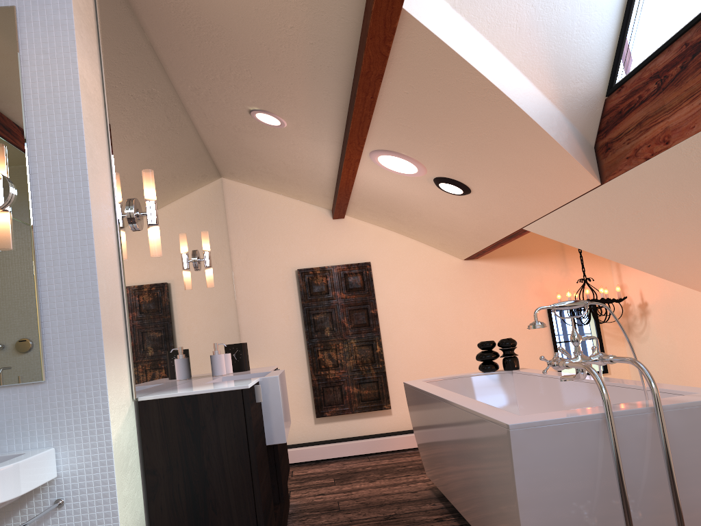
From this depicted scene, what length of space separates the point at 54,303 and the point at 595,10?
2330mm

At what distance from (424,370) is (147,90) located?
3392mm

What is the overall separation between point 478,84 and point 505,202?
1275 mm

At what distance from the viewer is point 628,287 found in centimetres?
527

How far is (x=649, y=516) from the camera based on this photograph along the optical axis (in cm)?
194

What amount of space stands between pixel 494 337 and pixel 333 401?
1527 millimetres

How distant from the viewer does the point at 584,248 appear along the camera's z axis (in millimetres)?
3491

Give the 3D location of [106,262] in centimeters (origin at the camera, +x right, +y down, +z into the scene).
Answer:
(-76, -8, 190)

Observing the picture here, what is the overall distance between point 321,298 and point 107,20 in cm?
324

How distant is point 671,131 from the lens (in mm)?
2314

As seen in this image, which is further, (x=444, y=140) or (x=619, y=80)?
(x=444, y=140)

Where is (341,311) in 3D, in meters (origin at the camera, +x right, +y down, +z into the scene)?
(-0.08, 0.21, 5.25)

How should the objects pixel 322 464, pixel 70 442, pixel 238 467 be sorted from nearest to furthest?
pixel 70 442 < pixel 238 467 < pixel 322 464

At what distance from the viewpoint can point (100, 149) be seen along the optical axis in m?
1.99

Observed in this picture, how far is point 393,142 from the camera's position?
10.9 feet

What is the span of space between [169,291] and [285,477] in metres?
1.26

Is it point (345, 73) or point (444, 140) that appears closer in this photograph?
point (345, 73)

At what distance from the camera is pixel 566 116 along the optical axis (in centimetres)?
274

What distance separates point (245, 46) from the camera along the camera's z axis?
2.76 meters

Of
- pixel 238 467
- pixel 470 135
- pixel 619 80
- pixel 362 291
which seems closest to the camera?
pixel 238 467

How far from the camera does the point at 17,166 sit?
181cm

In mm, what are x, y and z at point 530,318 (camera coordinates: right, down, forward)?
(1609, 281, 5411)

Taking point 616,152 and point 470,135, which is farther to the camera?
point 470,135
